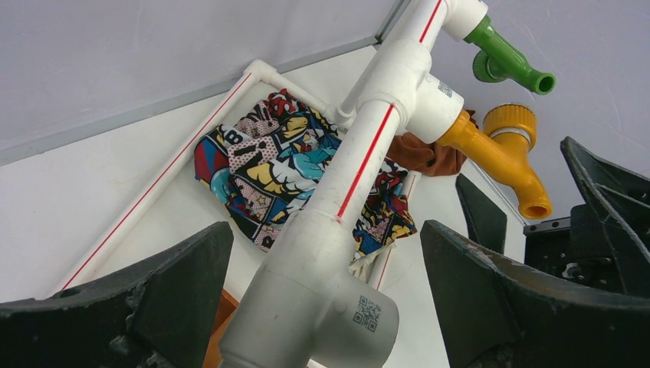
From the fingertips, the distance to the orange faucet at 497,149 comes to 14.6 cm.
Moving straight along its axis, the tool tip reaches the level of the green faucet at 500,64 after 21.0 cm.
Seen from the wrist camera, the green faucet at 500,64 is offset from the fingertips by 16.8 cm right.
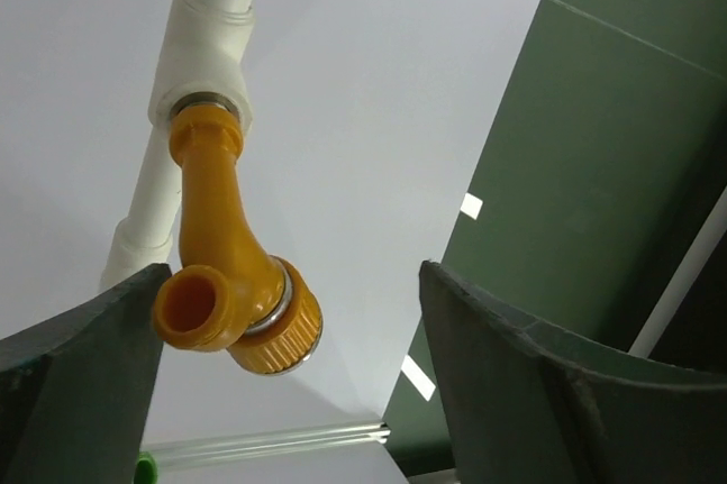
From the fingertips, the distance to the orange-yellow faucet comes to 1.7 cm.
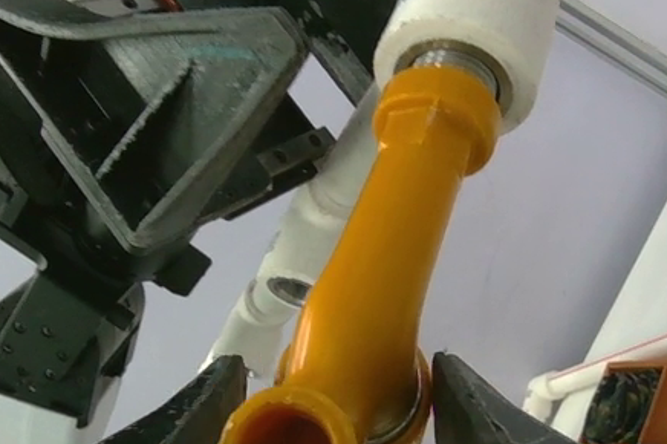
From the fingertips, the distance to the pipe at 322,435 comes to 4.2 cm.
